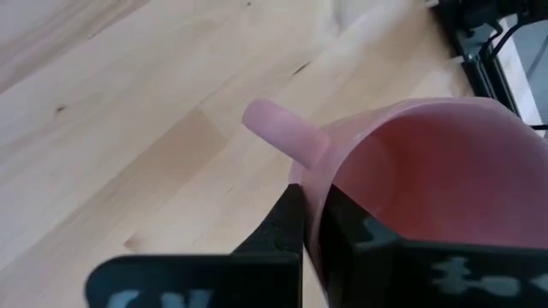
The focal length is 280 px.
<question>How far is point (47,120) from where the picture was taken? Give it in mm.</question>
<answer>about 209 mm</answer>
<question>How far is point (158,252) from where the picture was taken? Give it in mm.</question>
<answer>about 249 mm</answer>
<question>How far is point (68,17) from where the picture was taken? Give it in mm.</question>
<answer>about 215 mm</answer>
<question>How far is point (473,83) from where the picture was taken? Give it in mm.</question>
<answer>about 505 mm</answer>
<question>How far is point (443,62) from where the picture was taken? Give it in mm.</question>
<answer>about 476 mm</answer>
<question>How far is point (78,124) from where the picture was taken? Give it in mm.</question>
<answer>about 219 mm</answer>
